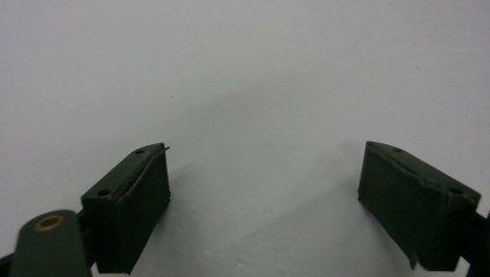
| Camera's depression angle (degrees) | 61 |
